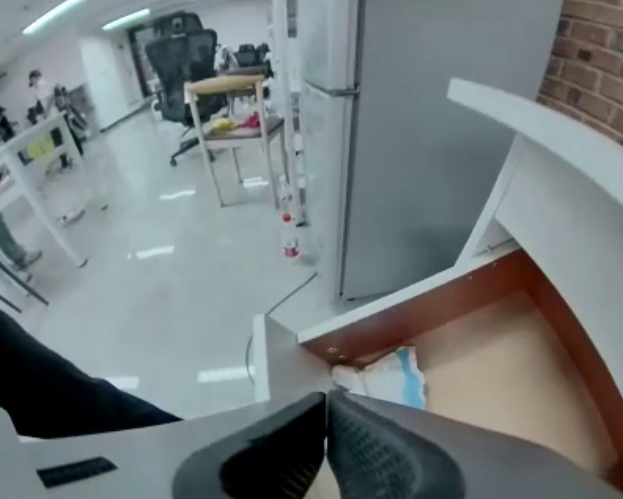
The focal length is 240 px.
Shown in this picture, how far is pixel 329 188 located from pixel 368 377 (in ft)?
1.48

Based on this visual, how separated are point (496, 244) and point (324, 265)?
2.249 ft

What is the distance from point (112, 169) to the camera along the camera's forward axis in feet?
7.12

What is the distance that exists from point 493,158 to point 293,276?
86.7cm

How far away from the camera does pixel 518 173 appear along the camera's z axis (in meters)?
0.14

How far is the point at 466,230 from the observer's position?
0.75 meters

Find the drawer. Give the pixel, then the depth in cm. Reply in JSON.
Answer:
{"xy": [512, 358], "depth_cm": 21.3}

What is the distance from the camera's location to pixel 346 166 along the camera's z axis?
0.54 meters

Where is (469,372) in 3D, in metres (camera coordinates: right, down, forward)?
(0.191, 0.146, 0.230)

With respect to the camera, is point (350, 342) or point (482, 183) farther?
point (482, 183)

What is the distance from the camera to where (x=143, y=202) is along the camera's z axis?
160.9cm

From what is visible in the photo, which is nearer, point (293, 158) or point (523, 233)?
point (523, 233)

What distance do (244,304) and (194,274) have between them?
0.33 metres

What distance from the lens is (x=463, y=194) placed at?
24.86 inches

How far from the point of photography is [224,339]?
845mm

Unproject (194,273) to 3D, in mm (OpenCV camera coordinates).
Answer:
(-567, 107, 1085)

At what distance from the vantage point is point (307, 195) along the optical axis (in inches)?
41.26

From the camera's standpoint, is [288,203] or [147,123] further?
[147,123]
